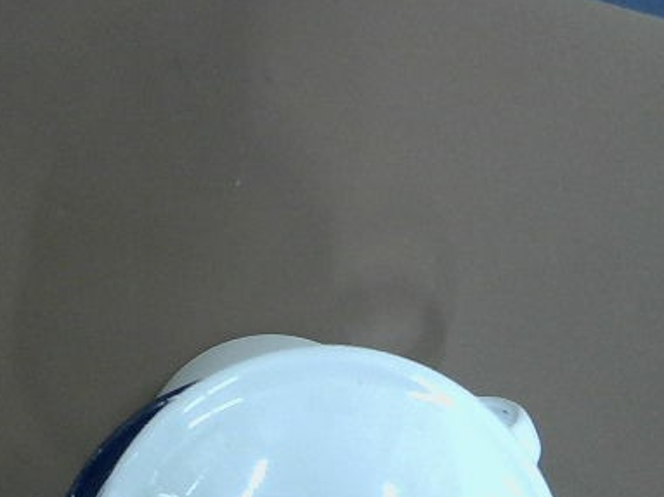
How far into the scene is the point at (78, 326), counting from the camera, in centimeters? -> 29.5
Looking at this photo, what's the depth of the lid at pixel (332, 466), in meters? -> 0.174
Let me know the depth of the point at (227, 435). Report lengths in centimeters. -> 17.4
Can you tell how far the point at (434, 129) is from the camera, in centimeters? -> 29.9
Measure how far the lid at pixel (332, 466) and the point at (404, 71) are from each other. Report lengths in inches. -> 6.6
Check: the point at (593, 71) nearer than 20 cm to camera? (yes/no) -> No.
